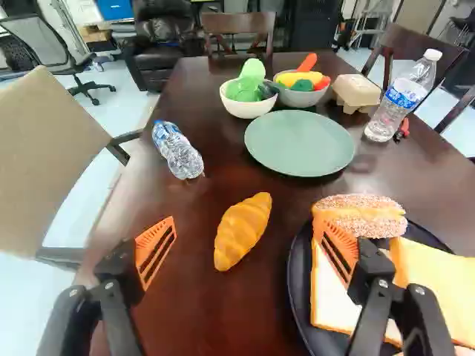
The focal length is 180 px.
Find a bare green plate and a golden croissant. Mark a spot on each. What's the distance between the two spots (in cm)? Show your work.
Bare green plate: pixel (300, 143), depth ~ 42.4 cm
Golden croissant: pixel (242, 232), depth ~ 24.4 cm
Gap across the image ~ 21.4 cm
Depth gap = 42.4 - 24.4 = 18.0 cm
Straight-line distance = sqrt(gap across the image**2 + depth gap**2) = sqrt(21.4**2 + 18.0**2) = 28.0 cm
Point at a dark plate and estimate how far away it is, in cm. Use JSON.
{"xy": [298, 297], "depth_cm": 22.1}
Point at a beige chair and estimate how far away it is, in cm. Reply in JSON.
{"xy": [48, 156], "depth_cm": 46.3}
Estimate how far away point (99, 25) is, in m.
2.494
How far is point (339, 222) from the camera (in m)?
0.235
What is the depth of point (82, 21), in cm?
235.8
